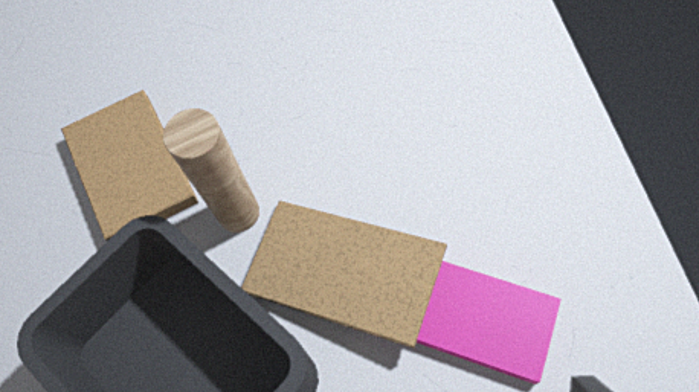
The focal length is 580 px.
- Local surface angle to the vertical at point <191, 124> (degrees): 90°
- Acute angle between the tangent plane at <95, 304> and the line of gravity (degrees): 0°
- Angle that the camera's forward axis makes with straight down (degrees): 24°
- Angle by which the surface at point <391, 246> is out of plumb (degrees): 81°
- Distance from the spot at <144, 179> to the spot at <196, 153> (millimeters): 91 mm
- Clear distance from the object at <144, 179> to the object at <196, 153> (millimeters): 11 mm
